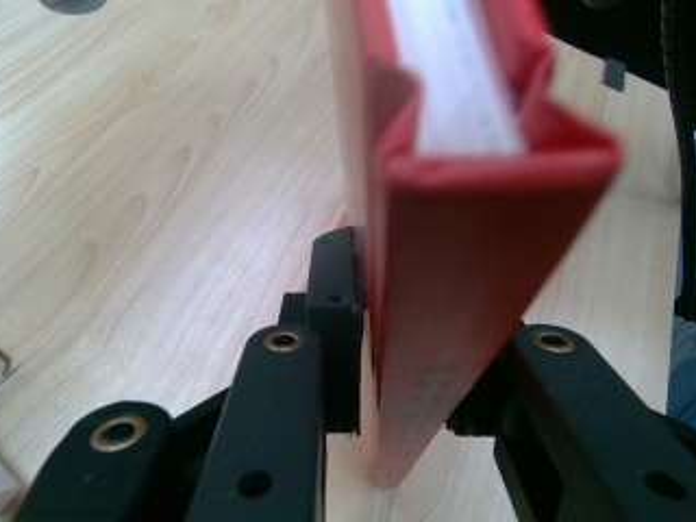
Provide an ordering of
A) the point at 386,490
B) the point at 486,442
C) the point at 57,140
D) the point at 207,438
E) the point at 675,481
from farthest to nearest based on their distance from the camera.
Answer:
the point at 57,140, the point at 486,442, the point at 386,490, the point at 207,438, the point at 675,481

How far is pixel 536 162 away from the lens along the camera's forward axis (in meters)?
0.035

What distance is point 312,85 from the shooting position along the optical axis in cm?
37.4

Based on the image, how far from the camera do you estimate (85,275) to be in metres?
0.261

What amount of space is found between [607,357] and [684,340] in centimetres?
14.3

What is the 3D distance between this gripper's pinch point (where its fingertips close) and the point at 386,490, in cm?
16.9

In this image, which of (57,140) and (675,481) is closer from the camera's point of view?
(675,481)

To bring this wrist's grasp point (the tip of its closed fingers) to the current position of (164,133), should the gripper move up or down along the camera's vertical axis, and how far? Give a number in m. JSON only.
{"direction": "up", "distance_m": 0.089}

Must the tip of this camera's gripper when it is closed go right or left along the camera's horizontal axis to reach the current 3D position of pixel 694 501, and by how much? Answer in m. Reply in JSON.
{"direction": "right", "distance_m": 0.026}

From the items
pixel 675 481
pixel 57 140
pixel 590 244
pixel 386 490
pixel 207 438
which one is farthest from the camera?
pixel 590 244

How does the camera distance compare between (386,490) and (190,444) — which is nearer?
(190,444)

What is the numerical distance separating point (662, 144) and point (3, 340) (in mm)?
514

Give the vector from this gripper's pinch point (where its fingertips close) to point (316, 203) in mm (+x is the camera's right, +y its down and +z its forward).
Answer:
(-30, -41, 207)

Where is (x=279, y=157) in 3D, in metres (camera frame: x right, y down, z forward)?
(-0.048, -0.073, 0.332)

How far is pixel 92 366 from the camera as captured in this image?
0.238m

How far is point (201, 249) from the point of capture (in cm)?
28.4

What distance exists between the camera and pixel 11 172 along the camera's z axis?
28.3cm

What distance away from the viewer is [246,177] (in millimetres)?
317

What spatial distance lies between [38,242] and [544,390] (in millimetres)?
287

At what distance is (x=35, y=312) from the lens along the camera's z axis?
245mm

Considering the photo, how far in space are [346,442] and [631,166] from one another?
33.6 cm

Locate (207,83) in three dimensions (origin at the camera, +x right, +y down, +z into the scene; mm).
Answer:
(-106, -133, 353)

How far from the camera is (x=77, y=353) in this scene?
0.240 metres

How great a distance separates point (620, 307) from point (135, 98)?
369 mm

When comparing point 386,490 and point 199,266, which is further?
point 199,266

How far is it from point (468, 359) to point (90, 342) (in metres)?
0.237

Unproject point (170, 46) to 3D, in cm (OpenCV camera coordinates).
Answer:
(-13.8, -16.7, 36.5)
